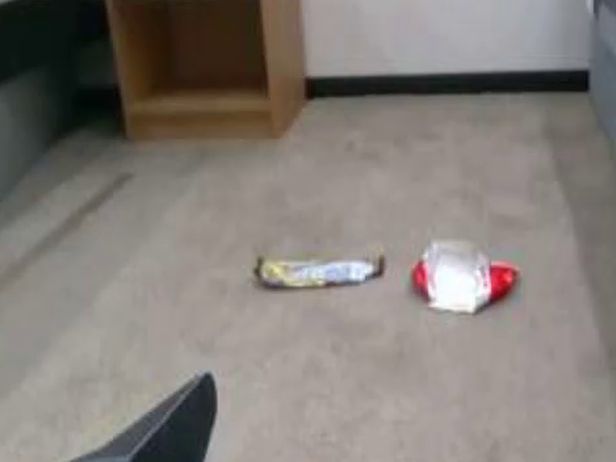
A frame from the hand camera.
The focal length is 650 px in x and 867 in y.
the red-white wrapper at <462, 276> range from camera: 91.2 cm
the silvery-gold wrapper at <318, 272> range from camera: 103.2 cm
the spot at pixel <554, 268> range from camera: 95.9 cm
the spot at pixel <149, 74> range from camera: 179.4 cm
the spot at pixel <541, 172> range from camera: 127.6 cm
